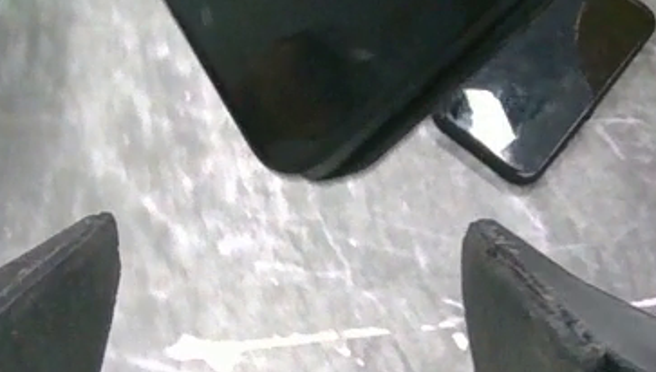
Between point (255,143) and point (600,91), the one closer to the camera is point (255,143).
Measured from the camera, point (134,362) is 40.8 cm away.
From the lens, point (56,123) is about 45.6 cm away.
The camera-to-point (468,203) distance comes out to 44.6 cm.
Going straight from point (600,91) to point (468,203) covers 10.6 cm.
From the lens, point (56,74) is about 46.9 cm away.
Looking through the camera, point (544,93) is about 46.0 cm away.
